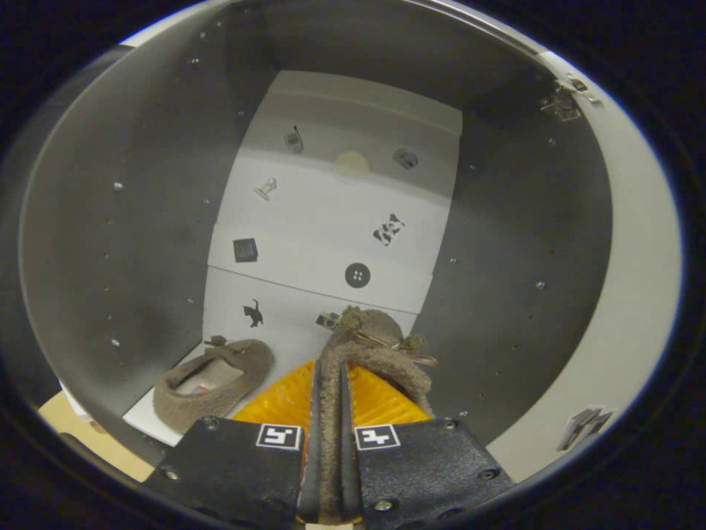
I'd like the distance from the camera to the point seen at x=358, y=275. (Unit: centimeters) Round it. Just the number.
35
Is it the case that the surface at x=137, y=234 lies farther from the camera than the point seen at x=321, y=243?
no
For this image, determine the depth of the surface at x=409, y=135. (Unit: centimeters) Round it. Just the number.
33
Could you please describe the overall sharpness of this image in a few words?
Slightly soft and hazy
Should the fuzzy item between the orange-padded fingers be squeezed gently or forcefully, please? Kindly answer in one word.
Gently
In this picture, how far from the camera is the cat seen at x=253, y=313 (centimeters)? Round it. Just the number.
34
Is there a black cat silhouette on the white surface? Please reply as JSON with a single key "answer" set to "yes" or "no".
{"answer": "yes"}
